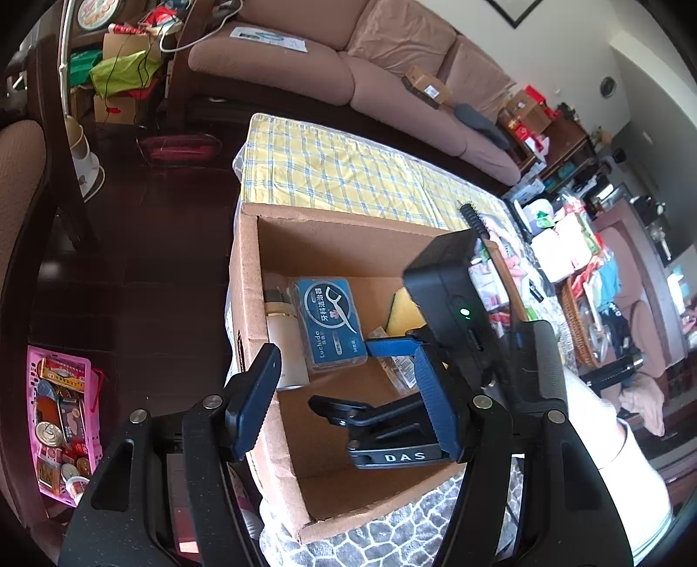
distance camera the point at <365, 475> ~7.4 inches.
In this picture, how far from the camera is the point at <164, 319>? ~21.6 inches.
How far away from the viewer does the point at <519, 186> sit? ~78.2 inches.
Length of the straight line joining the point at <375, 329> and the point at <204, 233>? ~25.1 inches.
what is distance of the point at <536, 139> to the camera ~66.5 inches.
Give the depth of the point at <204, 233> relative to the camera. ~27.6 inches.
